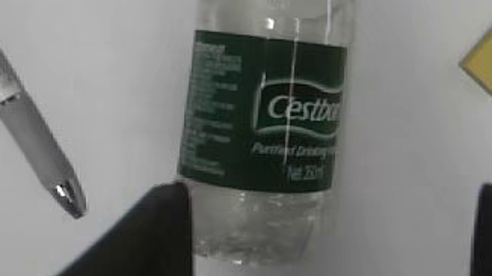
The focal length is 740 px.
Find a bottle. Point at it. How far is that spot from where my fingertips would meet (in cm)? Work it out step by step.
Where the fingertips would meet: at (332, 256), depth ≈ 12.0 cm
Bottle: at (276, 2), depth ≈ 25.4 cm
Forward = object depth − fingertip depth = 25.4 − 12.0 = 13.4 cm
Right of the fingertips ≈ -1.6 cm
Down from the fingertips ≈ -4.8 cm
Total distance = √(forward² + right² + down²) = √(13.4² + (-1.6)² + (-4.8)²) = 14.3 cm
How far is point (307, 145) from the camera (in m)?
0.257
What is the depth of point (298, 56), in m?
0.254
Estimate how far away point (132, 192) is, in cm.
30.1
